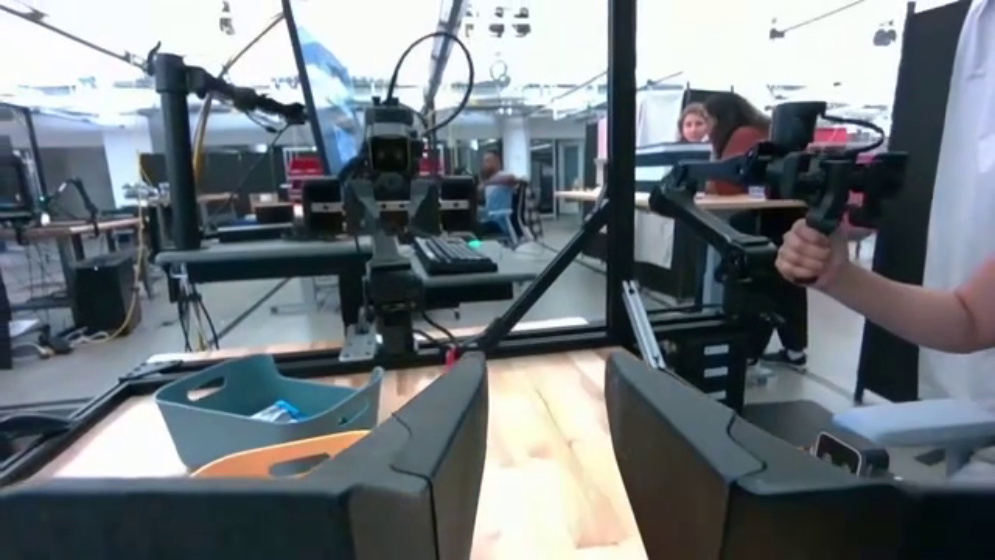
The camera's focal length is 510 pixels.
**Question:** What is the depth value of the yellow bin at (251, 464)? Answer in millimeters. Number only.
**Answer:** 378

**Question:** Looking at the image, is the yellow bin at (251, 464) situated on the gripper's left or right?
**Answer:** left

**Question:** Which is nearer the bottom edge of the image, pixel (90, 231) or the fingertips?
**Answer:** the fingertips

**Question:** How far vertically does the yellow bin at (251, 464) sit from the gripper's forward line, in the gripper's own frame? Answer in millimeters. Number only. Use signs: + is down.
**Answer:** +201

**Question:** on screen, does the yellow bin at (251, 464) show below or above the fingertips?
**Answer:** below

